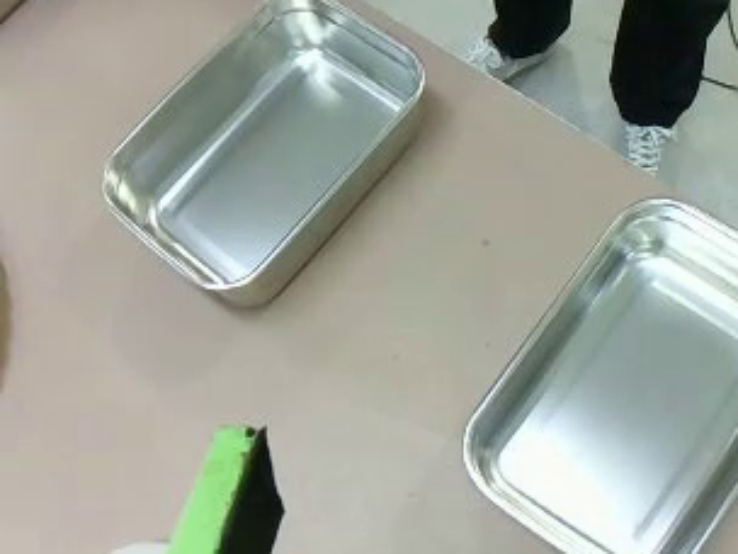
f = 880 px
What's the camera's distance to the point at x=285, y=292?
=> 52.0 centimeters
How far away from the viewer does the point at x=275, y=285 sit?
=> 50.5 centimeters
I want the one farther from the camera, the point at x=292, y=86 or the point at x=702, y=309.
=> The point at x=292, y=86
At what distance from the camera does the point at x=392, y=462 appear?
=> 47.4 centimeters
If I'm looking through this camera, how far away is the point at x=632, y=314?
=> 47.8 centimeters
Checking: how far is the point at x=44, y=475 from my camera right now?
=> 50.2 centimeters
Distance, the point at x=285, y=292 to the point at x=392, y=462?
=> 12.0 centimeters
Can you measure the point at x=702, y=309 to the point at x=292, y=86?
=> 29.8 centimeters
